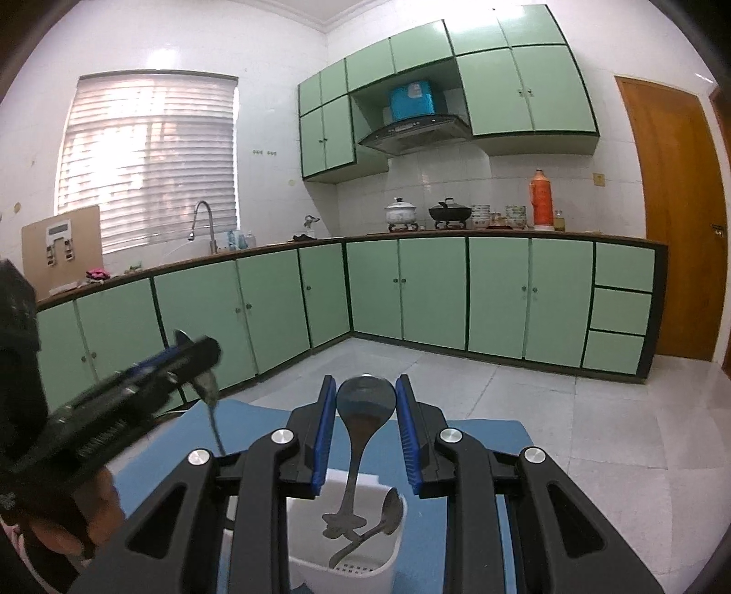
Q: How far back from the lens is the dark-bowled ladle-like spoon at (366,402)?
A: 0.12 m
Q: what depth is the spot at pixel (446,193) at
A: 2.02 m
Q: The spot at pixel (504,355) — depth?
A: 1.52 m
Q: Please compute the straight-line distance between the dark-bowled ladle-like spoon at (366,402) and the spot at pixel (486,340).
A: 1.64 m
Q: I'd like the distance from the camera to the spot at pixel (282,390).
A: 1.51 m
